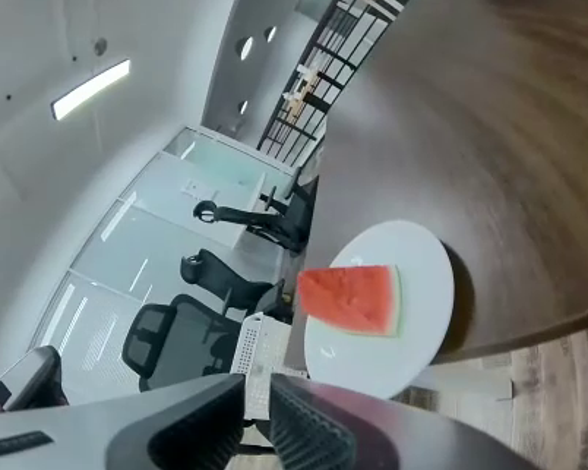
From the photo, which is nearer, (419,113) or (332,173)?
(419,113)

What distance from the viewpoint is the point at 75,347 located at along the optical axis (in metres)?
1.35

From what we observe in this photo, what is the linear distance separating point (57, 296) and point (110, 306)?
634 millimetres

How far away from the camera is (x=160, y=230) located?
2.44 meters

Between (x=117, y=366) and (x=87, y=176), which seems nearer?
(x=117, y=366)

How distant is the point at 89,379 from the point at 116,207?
2.07m

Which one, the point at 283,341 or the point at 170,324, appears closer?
the point at 283,341

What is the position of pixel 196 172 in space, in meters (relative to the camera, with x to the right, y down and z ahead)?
(-1.460, -1.004, 3.178)

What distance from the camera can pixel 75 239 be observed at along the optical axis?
6.002 feet

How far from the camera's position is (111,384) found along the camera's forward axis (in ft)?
4.51

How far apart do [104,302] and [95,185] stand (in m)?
1.65

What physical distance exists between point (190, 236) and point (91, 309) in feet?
4.75

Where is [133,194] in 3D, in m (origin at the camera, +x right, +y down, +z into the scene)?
(-2.103, -0.615, 2.502)

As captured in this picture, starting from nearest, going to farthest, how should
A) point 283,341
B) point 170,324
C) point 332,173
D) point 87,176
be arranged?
point 332,173
point 283,341
point 170,324
point 87,176

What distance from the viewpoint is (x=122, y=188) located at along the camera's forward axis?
8.005ft

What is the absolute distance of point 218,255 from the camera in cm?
265.7

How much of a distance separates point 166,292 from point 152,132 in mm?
2785

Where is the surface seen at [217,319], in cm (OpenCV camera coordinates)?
(-37.7, 42.0, 99.9)

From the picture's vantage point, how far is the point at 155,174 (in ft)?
9.22

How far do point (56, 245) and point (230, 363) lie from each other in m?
2.58

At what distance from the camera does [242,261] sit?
2776 mm

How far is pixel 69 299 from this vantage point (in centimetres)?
153.8

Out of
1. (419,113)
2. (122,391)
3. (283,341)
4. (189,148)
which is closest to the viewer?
(419,113)
